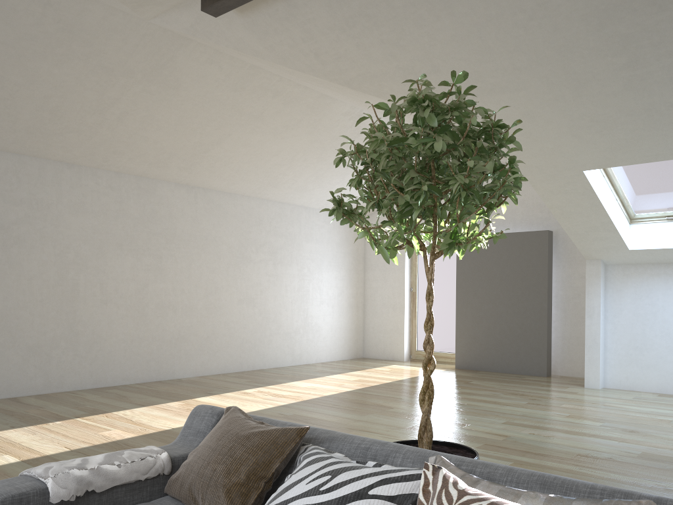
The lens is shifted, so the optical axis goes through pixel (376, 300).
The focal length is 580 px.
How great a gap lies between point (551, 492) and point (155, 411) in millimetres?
5182

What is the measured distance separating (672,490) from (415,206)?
2742 millimetres

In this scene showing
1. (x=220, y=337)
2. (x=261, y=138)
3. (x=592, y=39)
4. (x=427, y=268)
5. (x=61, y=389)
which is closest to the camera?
(x=427, y=268)

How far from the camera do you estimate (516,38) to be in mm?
4490

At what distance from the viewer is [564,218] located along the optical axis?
22.7 feet

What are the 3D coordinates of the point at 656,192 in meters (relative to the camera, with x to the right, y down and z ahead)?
(3.19, -1.23, 6.66)

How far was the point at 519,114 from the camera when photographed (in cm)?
533

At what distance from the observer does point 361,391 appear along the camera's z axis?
7316 millimetres

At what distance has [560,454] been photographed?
4.41m

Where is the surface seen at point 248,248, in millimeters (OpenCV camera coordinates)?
(-2034, -826, 9259)

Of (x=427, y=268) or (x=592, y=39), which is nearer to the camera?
(x=427, y=268)

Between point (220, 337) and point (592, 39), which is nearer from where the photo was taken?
point (592, 39)

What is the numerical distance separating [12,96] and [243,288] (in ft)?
13.6

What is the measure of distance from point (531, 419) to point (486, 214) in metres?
3.93

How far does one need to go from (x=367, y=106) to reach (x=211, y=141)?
2.06 m

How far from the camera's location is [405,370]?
953 cm

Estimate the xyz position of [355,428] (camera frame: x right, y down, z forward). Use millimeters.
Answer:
(-194, 1143, 5232)

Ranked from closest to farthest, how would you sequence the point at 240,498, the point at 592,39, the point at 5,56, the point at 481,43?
the point at 240,498 → the point at 592,39 → the point at 481,43 → the point at 5,56

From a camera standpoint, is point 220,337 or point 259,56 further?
point 220,337

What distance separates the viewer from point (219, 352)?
29.0ft

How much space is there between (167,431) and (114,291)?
10.6 feet

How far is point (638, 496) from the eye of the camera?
56.7 inches

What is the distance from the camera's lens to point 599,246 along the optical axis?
738cm
